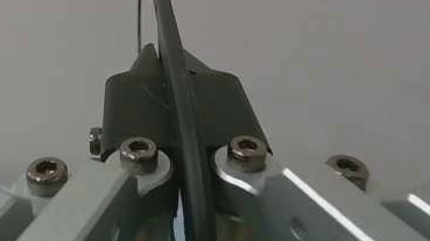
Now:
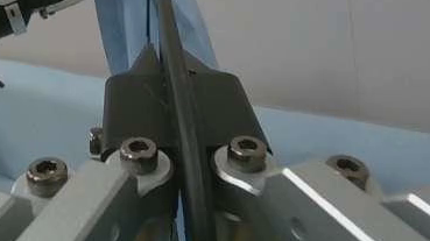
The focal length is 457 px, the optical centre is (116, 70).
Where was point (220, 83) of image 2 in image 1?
on the gripper
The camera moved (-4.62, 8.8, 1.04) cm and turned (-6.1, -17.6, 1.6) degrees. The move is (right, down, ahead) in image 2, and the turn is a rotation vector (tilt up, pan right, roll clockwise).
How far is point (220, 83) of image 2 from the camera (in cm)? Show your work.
Match in image 1: it moves with the camera, so can't triangulate
Estimated depth ≈ 16.1 cm
